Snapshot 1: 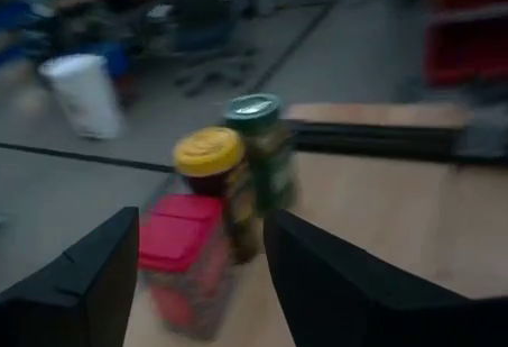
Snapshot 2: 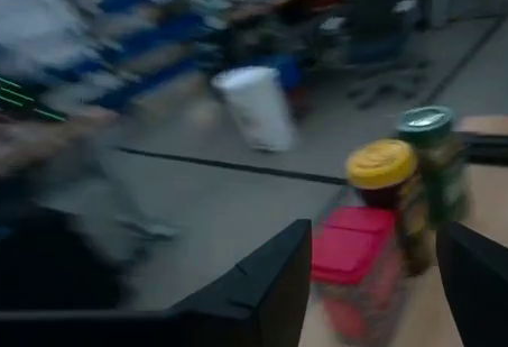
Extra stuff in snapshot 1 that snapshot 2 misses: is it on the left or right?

right

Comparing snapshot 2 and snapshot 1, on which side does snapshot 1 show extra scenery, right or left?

right

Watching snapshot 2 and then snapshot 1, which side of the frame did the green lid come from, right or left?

right

